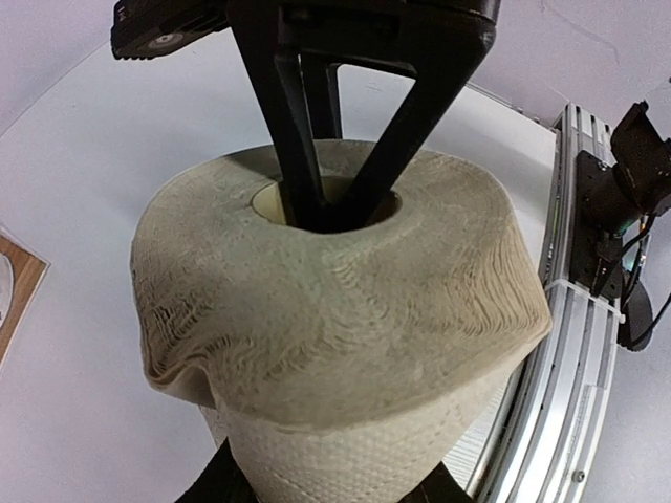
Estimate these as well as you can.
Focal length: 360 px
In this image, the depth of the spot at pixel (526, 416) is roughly 0.241 meters.
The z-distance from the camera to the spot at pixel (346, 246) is 0.076 meters.
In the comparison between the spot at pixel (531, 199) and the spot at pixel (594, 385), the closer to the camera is the spot at pixel (594, 385).
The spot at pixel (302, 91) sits 0.088 meters from the camera.
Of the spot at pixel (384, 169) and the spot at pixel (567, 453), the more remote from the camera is the spot at pixel (567, 453).
